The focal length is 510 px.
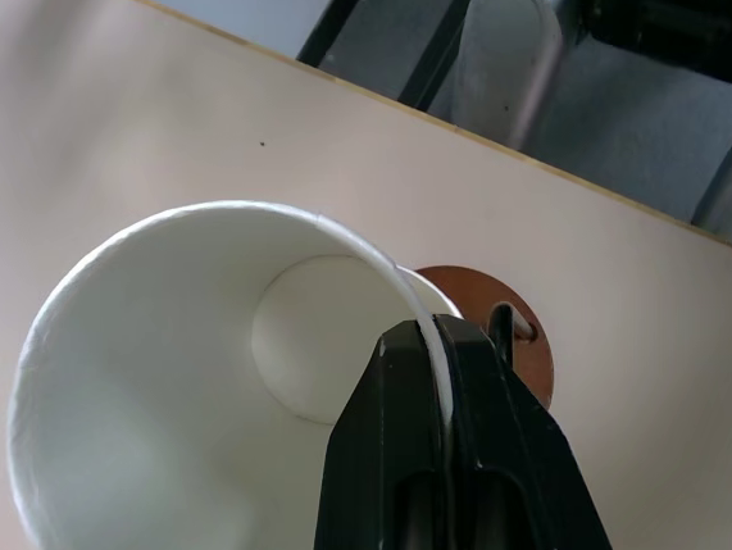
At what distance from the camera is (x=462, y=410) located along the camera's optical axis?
0.064 meters

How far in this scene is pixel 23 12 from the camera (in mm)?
368

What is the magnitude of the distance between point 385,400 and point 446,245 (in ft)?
0.634

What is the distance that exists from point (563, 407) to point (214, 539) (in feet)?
0.565

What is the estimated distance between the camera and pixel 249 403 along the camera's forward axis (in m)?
0.145

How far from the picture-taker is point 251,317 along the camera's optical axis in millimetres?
151

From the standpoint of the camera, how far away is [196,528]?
10.8 cm

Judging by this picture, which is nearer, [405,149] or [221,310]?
[221,310]

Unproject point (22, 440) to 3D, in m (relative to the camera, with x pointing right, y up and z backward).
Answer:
(-0.058, -0.028, -0.085)

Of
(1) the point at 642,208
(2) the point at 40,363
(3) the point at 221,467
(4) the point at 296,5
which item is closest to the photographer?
(2) the point at 40,363

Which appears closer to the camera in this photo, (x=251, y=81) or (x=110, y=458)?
(x=110, y=458)

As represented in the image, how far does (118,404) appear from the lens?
4.14 inches

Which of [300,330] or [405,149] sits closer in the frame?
[300,330]

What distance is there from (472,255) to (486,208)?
25mm

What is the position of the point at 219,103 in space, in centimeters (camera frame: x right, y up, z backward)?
(-8.8, 10.4, -30.4)

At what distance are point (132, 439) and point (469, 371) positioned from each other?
7.8 centimetres

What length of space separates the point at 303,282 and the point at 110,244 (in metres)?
0.070

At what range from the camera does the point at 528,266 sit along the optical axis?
0.790ft

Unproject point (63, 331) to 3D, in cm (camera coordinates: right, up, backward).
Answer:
(-5.3, -1.0, -8.8)

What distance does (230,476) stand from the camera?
0.405ft

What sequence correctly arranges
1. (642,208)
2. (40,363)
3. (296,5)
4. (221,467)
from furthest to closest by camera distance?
(296,5) > (642,208) > (221,467) > (40,363)

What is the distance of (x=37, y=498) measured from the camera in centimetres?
8.4

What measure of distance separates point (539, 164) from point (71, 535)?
0.231 m
